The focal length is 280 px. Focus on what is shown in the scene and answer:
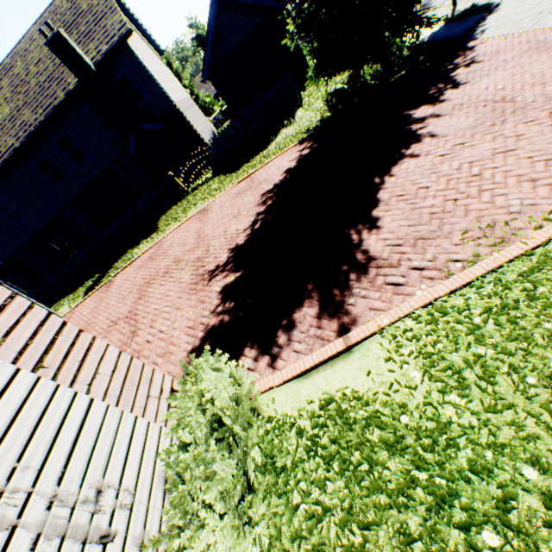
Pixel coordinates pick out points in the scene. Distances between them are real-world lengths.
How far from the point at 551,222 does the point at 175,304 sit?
24.6ft

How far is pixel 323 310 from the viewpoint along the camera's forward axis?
4.46m

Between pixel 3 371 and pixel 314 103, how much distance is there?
50.0ft

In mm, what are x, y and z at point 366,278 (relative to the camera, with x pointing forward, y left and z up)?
(4484, -1464, -35)

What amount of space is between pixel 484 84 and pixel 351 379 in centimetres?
857

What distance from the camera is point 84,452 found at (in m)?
2.36

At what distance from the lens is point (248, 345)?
4.78 m

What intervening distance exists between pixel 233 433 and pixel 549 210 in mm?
4947

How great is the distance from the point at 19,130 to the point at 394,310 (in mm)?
22258

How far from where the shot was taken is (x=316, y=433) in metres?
2.90

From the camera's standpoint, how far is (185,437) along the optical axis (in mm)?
2979

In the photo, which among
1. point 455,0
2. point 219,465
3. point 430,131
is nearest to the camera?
point 219,465

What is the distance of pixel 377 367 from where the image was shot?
3375mm

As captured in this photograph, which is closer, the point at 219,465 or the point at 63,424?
the point at 63,424

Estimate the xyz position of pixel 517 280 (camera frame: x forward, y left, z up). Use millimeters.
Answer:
(3252, -2840, -56)

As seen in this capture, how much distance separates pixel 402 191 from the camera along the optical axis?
5629 mm

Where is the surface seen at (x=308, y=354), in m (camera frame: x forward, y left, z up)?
(4.03, -0.47, -1.14)

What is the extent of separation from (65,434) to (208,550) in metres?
1.49

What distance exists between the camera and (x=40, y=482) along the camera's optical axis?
2018mm

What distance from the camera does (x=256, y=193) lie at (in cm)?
997

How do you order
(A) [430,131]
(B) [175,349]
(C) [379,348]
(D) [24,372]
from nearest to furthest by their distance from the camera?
(D) [24,372] → (C) [379,348] → (B) [175,349] → (A) [430,131]

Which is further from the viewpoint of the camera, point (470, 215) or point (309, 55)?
point (309, 55)

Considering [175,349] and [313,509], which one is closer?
[313,509]
